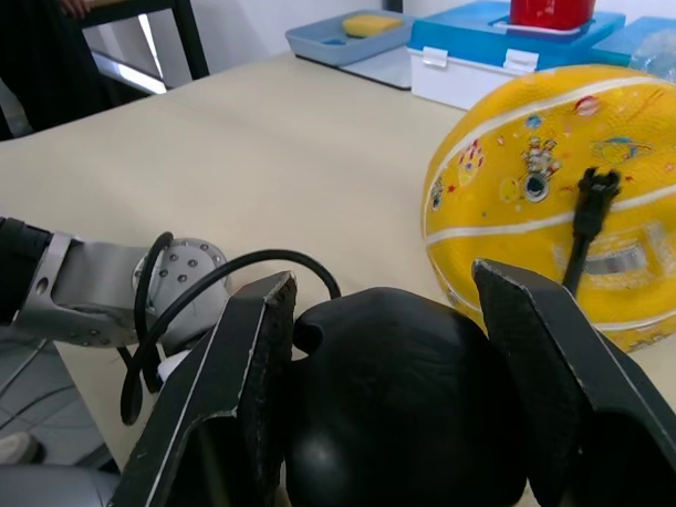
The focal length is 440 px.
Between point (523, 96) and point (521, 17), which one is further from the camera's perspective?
point (521, 17)

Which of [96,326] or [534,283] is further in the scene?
[96,326]

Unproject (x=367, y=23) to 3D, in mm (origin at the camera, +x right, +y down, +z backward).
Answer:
(60, -460, -855)

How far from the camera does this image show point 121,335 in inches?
10.61

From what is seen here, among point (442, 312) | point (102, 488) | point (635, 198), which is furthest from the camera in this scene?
point (102, 488)

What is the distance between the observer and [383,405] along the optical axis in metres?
0.068

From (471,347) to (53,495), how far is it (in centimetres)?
47.0

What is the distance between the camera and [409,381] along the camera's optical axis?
7.0 centimetres

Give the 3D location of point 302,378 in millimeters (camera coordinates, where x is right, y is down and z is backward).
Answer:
(-6, 22, -76)

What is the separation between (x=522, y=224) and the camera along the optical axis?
24.4cm

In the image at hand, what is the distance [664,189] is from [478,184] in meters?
0.094

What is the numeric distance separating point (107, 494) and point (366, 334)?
47.8 cm

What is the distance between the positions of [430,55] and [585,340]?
0.605m

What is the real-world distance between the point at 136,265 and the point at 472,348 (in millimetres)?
245

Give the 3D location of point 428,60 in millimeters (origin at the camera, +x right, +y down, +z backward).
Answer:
(126, -269, -595)

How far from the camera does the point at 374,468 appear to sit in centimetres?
6.4

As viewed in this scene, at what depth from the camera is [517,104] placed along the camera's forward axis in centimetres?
24.1

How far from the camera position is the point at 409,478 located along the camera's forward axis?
6.3 centimetres

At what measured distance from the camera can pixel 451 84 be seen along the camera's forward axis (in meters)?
0.590

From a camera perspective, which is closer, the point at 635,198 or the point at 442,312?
the point at 442,312

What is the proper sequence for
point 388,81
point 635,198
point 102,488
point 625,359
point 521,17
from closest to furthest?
point 625,359 < point 635,198 < point 102,488 < point 521,17 < point 388,81

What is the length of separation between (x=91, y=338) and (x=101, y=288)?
0.113ft

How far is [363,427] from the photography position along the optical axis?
6.6 centimetres
